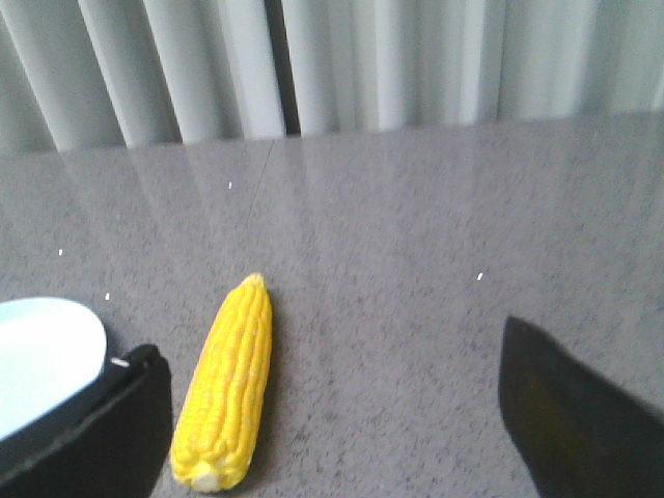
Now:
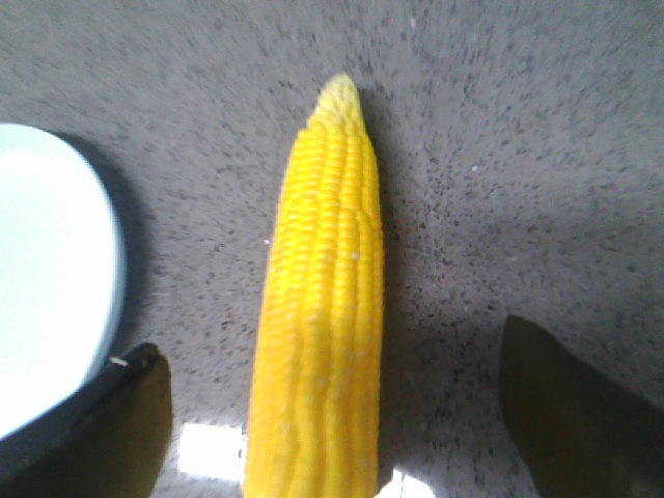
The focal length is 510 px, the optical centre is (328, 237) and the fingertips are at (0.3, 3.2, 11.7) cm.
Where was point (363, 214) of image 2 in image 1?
[261, 320]
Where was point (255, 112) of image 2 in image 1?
[204, 300]
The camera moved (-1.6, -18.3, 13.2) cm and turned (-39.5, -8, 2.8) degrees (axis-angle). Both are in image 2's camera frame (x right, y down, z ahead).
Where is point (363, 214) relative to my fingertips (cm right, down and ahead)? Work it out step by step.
Same point in image 1: (261, 320)
Lens distortion: small
Corrected for the turn = (261, 320) rotated by (39.5, 8, -2.8) degrees = (326, -58)
Parallax in y = -58 − 214 = -272 px
Pixels from centre = -58 − 237 = -295 px
Depth = (focal length × move down − pixels from centre × move ahead) ÷ parallax = (510 × (-18.3) − (-295) × 13.2) ÷ (-272) = (-9333 − (-3894)) ÷ (-272) = -5439 ÷ (-272) = 20.0 cm
Right of the camera = (x − centre x) × depth ÷ focal length = (363 − 328) × 20.0 ÷ 510 = 1.4 cm
Down from the camera = (y − centre y) × depth ÷ focal length = (214 − 237) × 20.0 ÷ 510 = -0.9 cm
Offset = (right, down, depth) − fingertips = (1.4, -0.9, 20.0) − (0.3, 3.2, 11.7) = (1.1, -4.1, 8.3) cm
If I closed now, would that point be between the fingertips? no
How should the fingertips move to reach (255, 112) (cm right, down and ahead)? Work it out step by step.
Same point in image 1: (204, 300)
Lens distortion: small
Corrected for the turn = (204, 300) rotated by (39.5, 8, -2.8) degrees = (260, -79)
Parallax in y = -79 − 112 = -191 px
Pixels from centre = -79 − 237 = -316 px
Depth = (focal length × move down − pixels from centre × move ahead) ÷ parallax = (510 × (-18.3) − (-316) × 13.2) ÷ (-191) = (-9333 − (-4171.2)) ÷ (-191) = -5161.8 ÷ (-191) = 27.0 cm
Right of the camera = (x − centre x) × depth ÷ focal length = (255 − 328) × 27.0 ÷ 510 = -3.9 cm
Down from the camera = (y − centre y) × depth ÷ focal length = (112 − 237) × 27.0 ÷ 510 = -6.6 cm
Offset = (right, down, depth) − fingertips = (-3.9, -6.6, 27.0) − (0.3, 3.2, 11.7) = (-4.2, -9.8, 15.3) cm
If I closed now, would that point be between the fingertips? no
